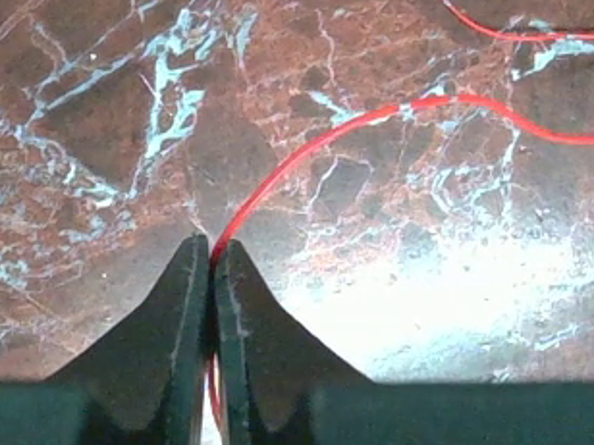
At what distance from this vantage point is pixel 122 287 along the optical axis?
26.4 cm

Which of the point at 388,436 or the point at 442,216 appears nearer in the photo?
the point at 388,436

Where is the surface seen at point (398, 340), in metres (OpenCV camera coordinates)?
(0.037, 0.043, 0.293)

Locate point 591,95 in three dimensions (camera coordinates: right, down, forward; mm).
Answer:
(110, -49, 294)

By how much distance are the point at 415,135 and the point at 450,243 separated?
0.141ft

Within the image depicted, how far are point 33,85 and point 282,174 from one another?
0.092m

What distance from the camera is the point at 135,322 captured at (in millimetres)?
98

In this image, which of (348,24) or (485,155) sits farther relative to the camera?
(485,155)

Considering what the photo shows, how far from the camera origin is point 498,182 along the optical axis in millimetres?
291

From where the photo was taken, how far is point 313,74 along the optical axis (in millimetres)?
267

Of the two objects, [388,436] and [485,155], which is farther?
[485,155]

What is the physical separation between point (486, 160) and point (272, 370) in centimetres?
22.2

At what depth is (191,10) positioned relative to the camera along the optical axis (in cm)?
25.2

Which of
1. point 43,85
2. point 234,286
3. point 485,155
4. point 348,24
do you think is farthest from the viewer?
point 485,155

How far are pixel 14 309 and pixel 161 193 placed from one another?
0.065 meters

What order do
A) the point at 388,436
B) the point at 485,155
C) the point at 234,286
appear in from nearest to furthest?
the point at 388,436
the point at 234,286
the point at 485,155

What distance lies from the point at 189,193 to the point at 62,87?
57 mm

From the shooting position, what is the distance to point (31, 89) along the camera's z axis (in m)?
0.244

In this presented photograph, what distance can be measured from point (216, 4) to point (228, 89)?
3.0 cm

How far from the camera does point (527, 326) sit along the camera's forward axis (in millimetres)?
305

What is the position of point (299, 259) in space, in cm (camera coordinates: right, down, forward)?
(0.0, 1.3, 27.8)

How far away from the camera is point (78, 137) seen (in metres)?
0.251

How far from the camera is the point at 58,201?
25.3cm
